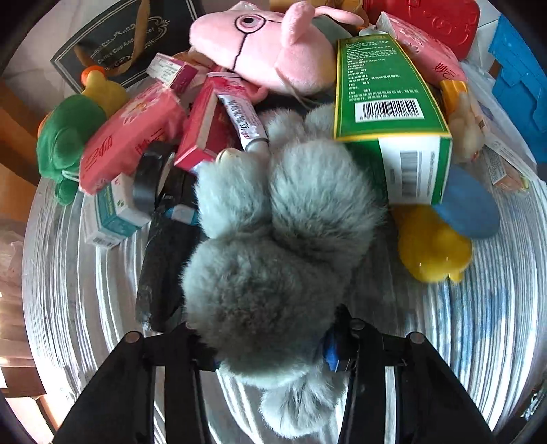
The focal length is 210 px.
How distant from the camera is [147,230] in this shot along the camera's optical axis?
0.500 feet

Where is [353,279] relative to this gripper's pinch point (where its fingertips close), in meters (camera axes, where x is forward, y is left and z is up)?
(0.006, -0.056, 0.000)

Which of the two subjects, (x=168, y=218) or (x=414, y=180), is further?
(x=168, y=218)

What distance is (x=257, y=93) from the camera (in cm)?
12.3

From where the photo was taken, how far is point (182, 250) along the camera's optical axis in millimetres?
131

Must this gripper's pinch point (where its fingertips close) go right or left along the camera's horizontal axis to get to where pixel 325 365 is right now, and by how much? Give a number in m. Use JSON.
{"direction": "right", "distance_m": 0.024}

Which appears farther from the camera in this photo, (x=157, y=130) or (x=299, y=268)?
(x=157, y=130)

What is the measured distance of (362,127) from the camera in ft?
0.235

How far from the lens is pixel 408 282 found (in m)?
0.131

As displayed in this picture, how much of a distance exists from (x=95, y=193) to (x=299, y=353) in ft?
0.631

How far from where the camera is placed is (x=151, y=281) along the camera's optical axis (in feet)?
0.393

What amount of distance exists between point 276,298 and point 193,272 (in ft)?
0.109

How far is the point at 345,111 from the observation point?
7.9 centimetres

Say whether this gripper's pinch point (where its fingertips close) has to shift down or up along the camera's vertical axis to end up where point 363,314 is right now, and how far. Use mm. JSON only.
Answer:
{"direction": "down", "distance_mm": 24}

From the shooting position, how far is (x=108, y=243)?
142 mm

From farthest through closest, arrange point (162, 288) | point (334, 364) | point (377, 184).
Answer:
point (162, 288), point (377, 184), point (334, 364)

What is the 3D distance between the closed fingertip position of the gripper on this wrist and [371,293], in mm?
70

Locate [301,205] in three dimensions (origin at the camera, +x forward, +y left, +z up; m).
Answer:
(0.079, -0.010, 0.009)

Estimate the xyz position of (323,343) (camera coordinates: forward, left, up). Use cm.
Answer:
(8.2, -2.2, -5.0)

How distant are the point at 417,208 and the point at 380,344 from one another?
0.086 meters

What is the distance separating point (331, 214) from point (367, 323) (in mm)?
50

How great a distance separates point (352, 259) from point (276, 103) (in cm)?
13.1

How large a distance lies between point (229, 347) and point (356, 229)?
0.069 metres

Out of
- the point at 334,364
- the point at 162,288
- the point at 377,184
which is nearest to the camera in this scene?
the point at 334,364

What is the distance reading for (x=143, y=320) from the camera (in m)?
0.112

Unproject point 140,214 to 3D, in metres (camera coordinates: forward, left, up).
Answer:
(0.140, 0.104, 0.012)

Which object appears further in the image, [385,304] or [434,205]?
[385,304]
